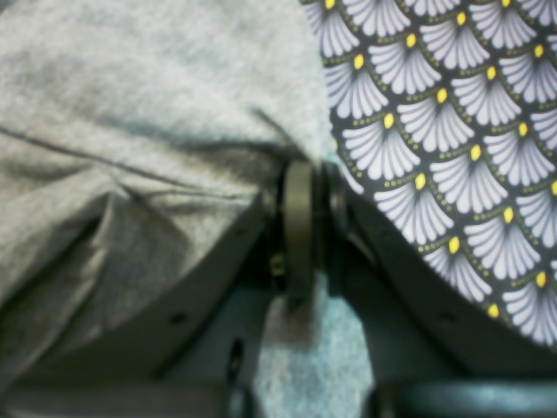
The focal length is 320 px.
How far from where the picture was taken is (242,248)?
0.263 feet

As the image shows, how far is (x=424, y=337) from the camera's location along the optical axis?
0.171ft

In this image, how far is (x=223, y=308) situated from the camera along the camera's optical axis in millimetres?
64

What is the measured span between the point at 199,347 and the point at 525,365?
52 mm

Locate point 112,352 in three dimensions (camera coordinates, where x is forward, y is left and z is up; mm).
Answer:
(53, 26, -22)

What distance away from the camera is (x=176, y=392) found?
0.129 ft

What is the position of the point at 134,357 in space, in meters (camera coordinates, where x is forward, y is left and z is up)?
(0.051, 0.022, -0.023)

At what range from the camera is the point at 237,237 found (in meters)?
0.085

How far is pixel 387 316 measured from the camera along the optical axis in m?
0.068

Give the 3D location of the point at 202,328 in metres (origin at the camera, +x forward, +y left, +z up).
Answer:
(0.058, 0.013, -0.021)

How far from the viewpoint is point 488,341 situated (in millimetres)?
49

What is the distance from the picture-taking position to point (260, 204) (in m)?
0.097

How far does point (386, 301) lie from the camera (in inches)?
2.64
